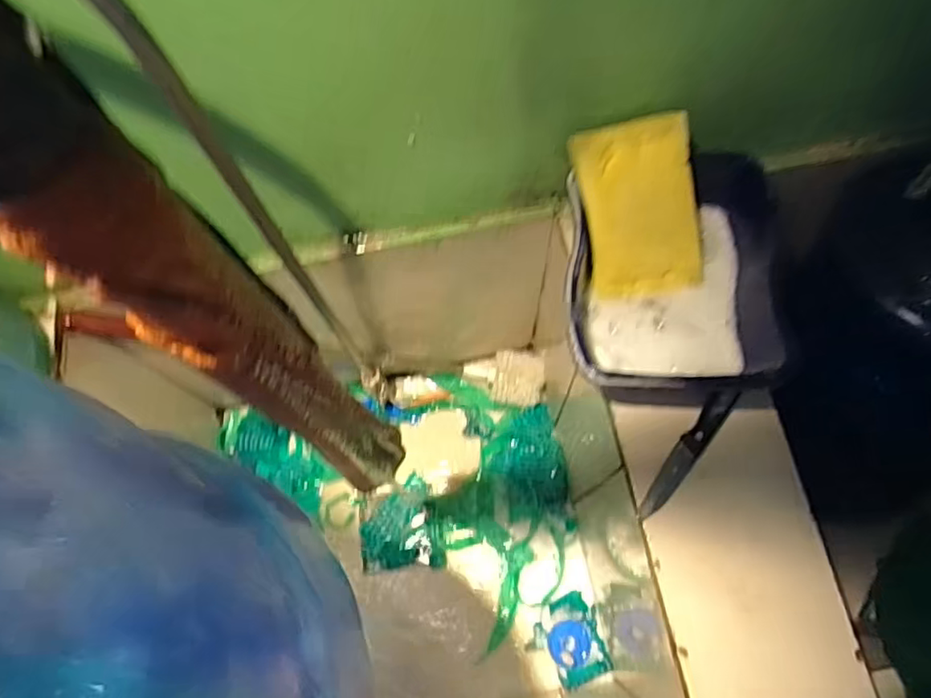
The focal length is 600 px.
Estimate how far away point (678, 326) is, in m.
0.46
